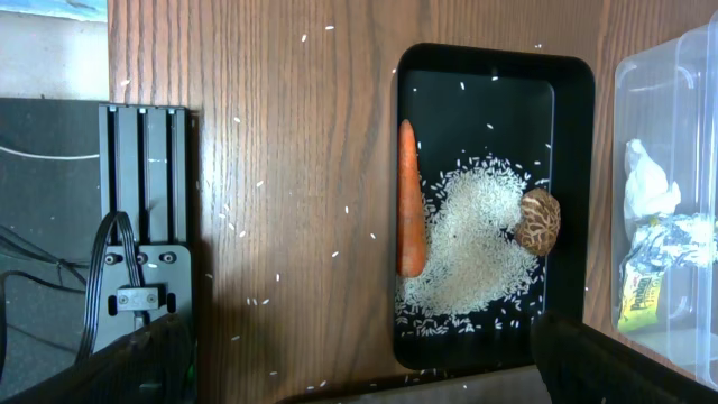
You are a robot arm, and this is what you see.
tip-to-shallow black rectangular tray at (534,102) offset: Right 0.167 meters, up 0.005 meters and forward 0.287 meters
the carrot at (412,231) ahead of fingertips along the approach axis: 0.196 meters
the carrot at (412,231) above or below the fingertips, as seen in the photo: Above
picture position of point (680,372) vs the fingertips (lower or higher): Lower
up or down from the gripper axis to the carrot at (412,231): Down
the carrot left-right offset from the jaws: Right 0.043 meters
